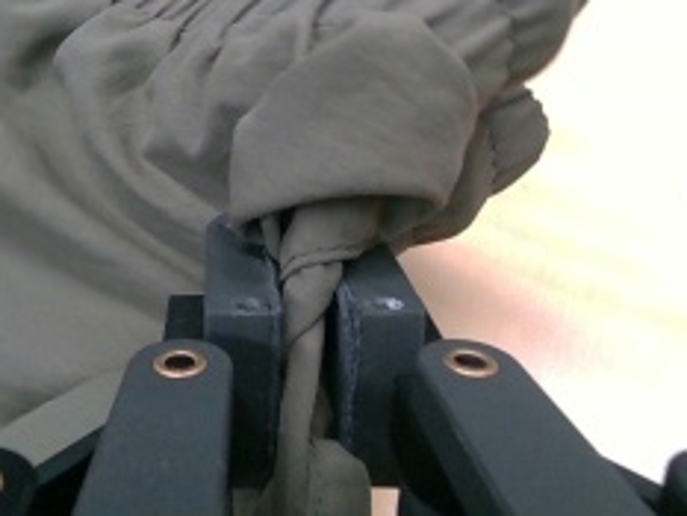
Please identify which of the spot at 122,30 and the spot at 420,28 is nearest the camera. The spot at 420,28 is nearer.
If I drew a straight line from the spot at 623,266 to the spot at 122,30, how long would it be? About 0.144 m.
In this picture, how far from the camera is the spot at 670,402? The spot at 670,402 sits about 0.170 m away.
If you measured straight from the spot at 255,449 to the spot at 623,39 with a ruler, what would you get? The distance is about 0.198 m.
